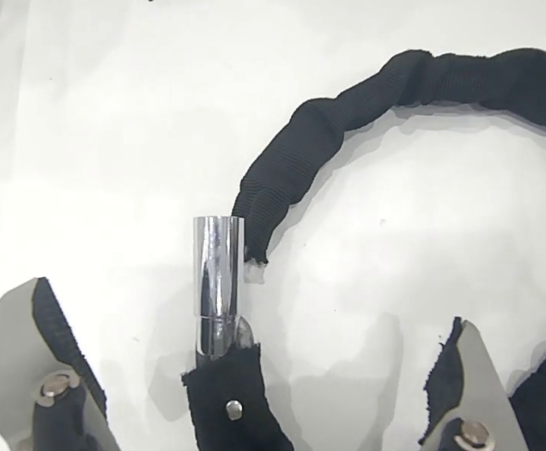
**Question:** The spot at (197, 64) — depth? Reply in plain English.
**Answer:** Relative to the camera, the spot at (197, 64) sits at a depth of 0.215 meters.

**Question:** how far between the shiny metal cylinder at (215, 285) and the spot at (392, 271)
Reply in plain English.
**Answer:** The estimated distance from the spot at (392, 271) to the shiny metal cylinder at (215, 285) is 0.080 meters.

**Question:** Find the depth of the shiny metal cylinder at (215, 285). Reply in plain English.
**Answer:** The scene depth at the shiny metal cylinder at (215, 285) is 0.127 meters.

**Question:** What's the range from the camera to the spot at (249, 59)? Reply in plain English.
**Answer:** In camera coordinates, the spot at (249, 59) has a depth of 0.214 meters.

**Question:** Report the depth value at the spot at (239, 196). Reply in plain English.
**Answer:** Along the camera's viewing axis, the spot at (239, 196) is 0.162 meters out.

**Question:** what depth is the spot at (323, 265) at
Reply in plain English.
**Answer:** The camera is separated from the spot at (323, 265) by 0.163 meters.

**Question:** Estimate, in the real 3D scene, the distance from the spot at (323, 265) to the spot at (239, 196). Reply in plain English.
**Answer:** The actual distance between the spot at (323, 265) and the spot at (239, 196) is close to 0.048 meters.

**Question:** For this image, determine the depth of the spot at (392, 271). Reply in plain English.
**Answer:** The estimated depth of the spot at (392, 271) from the camera is 0.161 meters.

